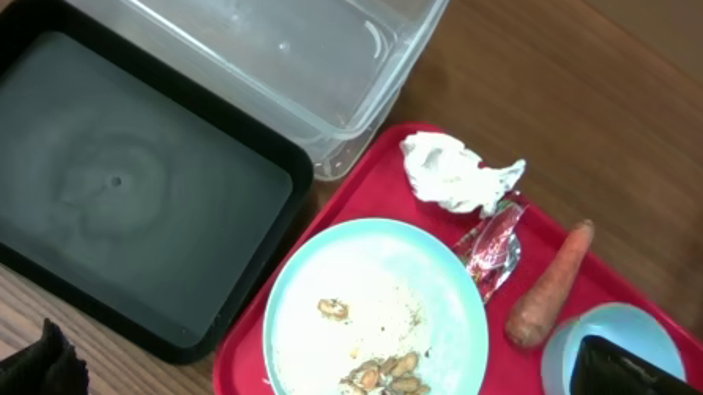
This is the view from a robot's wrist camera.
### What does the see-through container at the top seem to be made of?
Clear plastic

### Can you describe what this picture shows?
A red tray holding a plate with peanuts and crumbs, a carrot, a light blue cup, a crumpled tissue and a shiny wrapper sits on a wooden surface beside a black tray and clear containers.

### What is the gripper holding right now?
Nothing, it looks empty

### Could you check if the black tray near (93,181) is closer to the camera than 0.7 m? Write 1 for yes and 0 for no.
1

### dist the black tray near (93,181) to the red serving tray near (248,389) (meters)?
Just about 0.203 m.

### What's the depth to the white plate near (374,339) (meters)?
I'd say 0.414 m.

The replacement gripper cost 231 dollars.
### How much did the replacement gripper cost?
231 dollars

### Are the camera and the red serving tray near (248,389) less than 0.2 m apart? Write 1 for yes and 0 for no.
0

